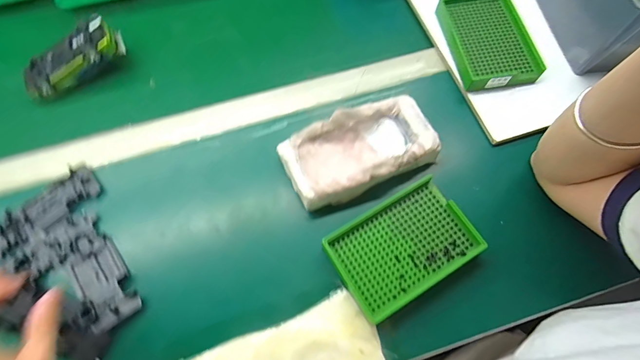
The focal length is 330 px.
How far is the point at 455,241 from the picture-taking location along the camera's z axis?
33.5 cm

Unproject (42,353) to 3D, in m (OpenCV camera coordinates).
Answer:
(-0.199, 0.125, 0.236)

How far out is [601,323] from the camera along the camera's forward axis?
0.239m

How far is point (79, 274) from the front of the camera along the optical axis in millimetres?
334

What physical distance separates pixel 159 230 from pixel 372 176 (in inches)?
9.57

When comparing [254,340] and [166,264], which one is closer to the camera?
[254,340]

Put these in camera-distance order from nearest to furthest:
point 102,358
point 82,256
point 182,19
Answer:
point 102,358
point 82,256
point 182,19

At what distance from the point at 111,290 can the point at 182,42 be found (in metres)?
0.420

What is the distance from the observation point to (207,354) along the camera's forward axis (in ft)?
1.029

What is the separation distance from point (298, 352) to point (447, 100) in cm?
34.1

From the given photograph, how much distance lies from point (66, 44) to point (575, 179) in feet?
1.930

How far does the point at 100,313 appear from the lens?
31.7cm

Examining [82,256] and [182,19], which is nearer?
[82,256]

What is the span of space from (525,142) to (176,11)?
54.8cm

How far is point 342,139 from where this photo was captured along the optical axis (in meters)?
0.373

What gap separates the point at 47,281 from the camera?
0.335m

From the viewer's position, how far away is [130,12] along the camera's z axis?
20.26 inches

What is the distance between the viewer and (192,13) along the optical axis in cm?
54.2

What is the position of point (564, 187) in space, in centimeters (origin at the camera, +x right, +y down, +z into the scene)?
(23.6, 0.7, 31.7)

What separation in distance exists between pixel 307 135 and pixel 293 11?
31.2cm

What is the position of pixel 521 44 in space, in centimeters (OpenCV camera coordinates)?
(25.4, -17.1, 41.4)

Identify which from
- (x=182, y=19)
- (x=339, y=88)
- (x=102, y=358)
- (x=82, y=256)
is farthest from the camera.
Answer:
(x=182, y=19)

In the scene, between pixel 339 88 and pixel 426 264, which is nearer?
pixel 426 264
